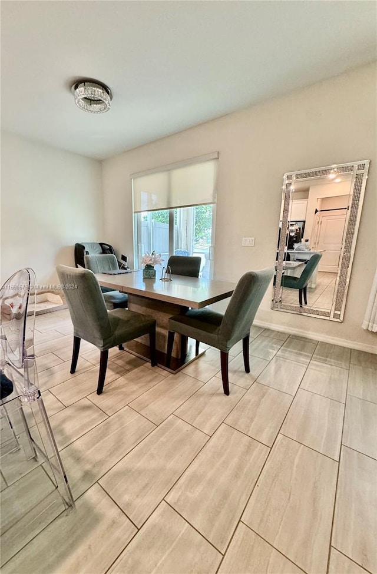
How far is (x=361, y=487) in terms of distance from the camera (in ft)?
3.43

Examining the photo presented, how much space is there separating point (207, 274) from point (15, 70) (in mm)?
2945

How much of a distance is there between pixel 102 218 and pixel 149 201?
143 centimetres

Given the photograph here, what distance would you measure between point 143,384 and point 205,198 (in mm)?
2554

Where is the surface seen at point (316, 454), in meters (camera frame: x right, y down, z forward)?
(0.70, 0.92, 1.20)

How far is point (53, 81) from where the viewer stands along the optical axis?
217 cm

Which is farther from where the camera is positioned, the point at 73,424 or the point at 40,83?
the point at 40,83

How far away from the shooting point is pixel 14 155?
132 inches

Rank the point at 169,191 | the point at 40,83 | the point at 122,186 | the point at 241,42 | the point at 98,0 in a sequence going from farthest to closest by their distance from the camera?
the point at 122,186 → the point at 169,191 → the point at 40,83 → the point at 241,42 → the point at 98,0

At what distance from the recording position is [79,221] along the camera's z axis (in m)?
4.27

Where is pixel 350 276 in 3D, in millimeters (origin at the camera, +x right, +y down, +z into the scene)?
(1700, -105, 2289)

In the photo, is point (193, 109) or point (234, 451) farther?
point (193, 109)

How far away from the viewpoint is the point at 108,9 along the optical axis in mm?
1500

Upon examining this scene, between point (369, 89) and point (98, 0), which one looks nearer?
point (98, 0)

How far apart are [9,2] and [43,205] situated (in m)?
2.69

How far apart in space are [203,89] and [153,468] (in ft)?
10.6

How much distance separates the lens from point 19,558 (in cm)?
78

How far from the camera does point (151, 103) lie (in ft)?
8.35

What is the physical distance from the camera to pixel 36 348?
2291 millimetres

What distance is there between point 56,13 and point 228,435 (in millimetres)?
3040

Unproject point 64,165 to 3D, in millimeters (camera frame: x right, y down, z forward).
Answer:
(-2230, -2193, 3916)

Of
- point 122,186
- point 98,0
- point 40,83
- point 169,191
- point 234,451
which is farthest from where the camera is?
point 122,186

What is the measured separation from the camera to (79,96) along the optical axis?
2225 millimetres
